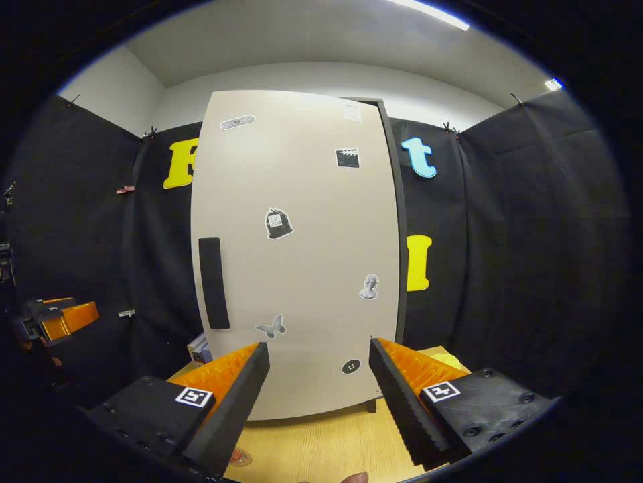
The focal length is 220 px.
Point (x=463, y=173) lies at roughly 44 centimeters from the camera.
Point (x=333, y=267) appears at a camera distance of 15 centimeters.
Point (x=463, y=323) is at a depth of 40 centimeters.
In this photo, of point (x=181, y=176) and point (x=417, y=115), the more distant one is point (x=417, y=115).
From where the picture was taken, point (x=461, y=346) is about 39 centimeters away.
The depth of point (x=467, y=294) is 41 centimeters.
